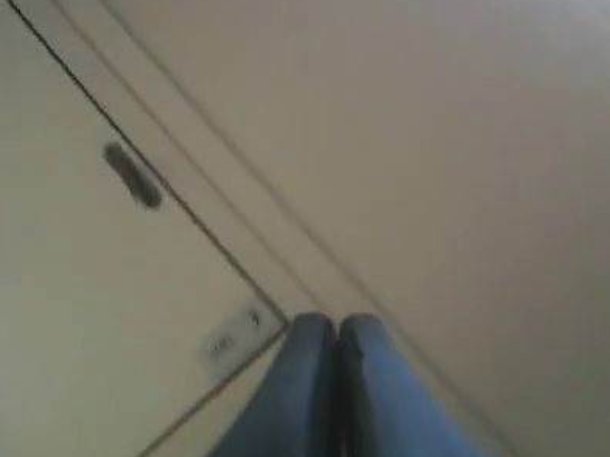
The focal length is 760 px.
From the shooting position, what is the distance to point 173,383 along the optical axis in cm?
85.0

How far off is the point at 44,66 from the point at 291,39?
0.960 feet

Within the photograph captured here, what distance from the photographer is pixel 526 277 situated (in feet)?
2.575

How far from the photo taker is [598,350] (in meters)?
0.786

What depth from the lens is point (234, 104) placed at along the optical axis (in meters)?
0.842

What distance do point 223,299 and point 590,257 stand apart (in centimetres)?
38.3

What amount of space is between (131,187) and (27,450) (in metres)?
0.317

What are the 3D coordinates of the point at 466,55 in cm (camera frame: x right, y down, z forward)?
(16.9, -18.2, 79.1)

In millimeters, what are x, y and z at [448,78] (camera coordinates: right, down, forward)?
(151, -158, 794)

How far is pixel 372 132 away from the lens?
0.811m

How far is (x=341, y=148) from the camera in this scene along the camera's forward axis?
818mm

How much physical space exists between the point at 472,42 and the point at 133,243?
428mm

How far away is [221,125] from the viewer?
0.846 m

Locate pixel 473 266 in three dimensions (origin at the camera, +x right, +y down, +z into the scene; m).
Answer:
(0.174, 0.039, 0.795)

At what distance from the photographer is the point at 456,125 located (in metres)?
0.793

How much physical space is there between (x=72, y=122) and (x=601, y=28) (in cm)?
58.4

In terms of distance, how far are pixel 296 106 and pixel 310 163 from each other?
6.5cm

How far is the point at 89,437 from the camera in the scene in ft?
2.867
